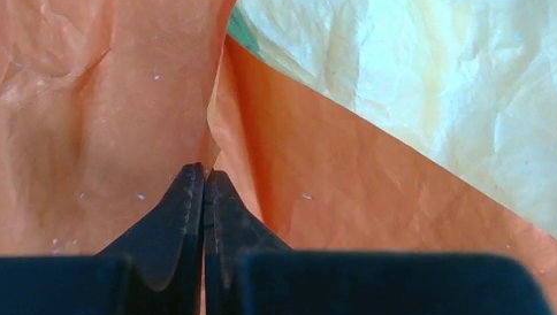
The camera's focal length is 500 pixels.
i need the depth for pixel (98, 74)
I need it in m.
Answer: 0.155
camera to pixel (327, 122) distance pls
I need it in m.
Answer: 0.159
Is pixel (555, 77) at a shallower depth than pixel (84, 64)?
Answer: no
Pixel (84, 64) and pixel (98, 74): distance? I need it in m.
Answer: 0.005
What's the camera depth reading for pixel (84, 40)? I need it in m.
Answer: 0.152
